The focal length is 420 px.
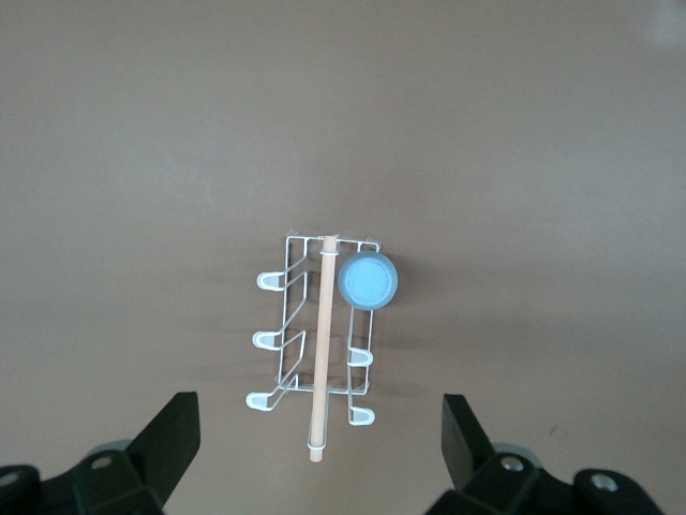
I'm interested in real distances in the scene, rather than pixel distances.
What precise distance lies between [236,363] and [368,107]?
424 mm

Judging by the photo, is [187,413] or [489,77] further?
[489,77]

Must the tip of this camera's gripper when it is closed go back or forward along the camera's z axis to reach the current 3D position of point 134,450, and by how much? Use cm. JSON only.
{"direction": "back", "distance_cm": 4.9}

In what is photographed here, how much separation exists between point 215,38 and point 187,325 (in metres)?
0.416

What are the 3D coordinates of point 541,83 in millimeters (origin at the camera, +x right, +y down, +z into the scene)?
(278, -254, 586)

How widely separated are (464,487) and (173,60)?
0.651 meters

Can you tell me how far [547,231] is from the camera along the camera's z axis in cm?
61.0

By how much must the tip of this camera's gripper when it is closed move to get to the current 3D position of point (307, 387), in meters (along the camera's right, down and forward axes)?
(-0.049, 0.128, 0.466)

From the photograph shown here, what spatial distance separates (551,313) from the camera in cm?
62.3

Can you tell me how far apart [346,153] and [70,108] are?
400 millimetres

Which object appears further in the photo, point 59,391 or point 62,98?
point 59,391

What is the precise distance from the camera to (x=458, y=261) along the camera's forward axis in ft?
2.015

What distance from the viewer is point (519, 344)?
24.73 inches

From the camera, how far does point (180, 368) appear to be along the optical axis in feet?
2.068

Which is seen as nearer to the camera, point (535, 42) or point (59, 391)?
point (535, 42)

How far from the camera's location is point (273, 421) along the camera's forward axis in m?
0.640

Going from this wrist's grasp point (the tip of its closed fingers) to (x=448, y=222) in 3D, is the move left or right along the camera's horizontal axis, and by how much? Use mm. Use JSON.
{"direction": "right", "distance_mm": 160}

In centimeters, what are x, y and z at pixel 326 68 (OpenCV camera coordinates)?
(-2.8, -27.3, 58.3)

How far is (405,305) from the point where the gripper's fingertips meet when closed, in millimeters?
468

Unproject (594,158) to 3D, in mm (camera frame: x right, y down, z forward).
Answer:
(360, -151, 598)

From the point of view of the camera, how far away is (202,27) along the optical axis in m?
0.577

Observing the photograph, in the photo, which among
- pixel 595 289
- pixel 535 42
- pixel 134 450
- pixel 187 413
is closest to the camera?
pixel 134 450

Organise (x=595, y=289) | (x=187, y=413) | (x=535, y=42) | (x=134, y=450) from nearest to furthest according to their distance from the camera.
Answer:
1. (x=134, y=450)
2. (x=187, y=413)
3. (x=535, y=42)
4. (x=595, y=289)

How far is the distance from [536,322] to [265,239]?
42.5 cm

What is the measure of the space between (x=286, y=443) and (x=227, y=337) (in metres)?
0.191

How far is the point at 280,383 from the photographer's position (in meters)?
0.582

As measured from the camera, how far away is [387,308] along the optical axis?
0.622 meters
